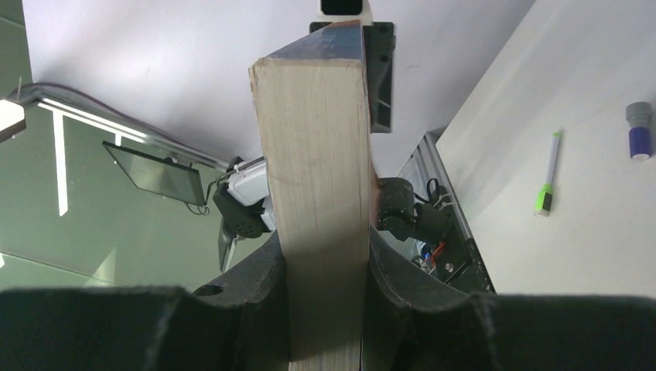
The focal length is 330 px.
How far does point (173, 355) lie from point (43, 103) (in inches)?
42.32

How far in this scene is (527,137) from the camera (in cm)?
48.2

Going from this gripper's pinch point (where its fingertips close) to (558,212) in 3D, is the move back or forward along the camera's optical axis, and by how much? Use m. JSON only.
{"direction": "forward", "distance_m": 0.234}

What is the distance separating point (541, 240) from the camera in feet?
1.287

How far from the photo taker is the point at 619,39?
393 millimetres

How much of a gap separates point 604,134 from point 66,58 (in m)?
1.043

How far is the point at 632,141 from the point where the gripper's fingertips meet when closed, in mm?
348

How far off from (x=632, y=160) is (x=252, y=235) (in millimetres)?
537

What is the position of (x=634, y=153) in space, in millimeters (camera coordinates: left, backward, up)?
(-292, -317, 31)

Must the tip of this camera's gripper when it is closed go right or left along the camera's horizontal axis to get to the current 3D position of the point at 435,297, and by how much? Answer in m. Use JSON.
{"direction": "right", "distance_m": 0.023}

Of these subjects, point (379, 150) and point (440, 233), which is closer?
point (440, 233)

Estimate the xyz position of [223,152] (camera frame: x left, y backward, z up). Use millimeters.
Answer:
(291, -906, 90)

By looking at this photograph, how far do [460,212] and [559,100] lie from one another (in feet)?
0.723

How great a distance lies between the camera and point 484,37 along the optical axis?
682 mm

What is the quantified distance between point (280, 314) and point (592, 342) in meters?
0.068

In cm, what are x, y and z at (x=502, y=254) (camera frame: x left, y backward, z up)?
(-23.0, -44.4, -9.2)

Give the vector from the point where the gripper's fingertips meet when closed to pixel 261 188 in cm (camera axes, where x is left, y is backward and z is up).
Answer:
(11.1, -39.4, 1.2)

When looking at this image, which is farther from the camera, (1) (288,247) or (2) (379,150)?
(2) (379,150)

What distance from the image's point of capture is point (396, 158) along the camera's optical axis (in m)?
0.875

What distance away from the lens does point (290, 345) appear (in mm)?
105

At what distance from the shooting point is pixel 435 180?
67.0 cm

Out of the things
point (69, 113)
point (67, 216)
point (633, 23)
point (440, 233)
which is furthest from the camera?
point (67, 216)

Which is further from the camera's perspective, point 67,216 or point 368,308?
point 67,216

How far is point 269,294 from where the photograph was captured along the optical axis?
7.1 centimetres

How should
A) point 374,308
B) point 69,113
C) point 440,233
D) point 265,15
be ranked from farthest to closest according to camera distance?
1. point 69,113
2. point 265,15
3. point 440,233
4. point 374,308

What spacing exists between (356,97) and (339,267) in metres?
0.051

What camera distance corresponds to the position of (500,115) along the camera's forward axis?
565 mm
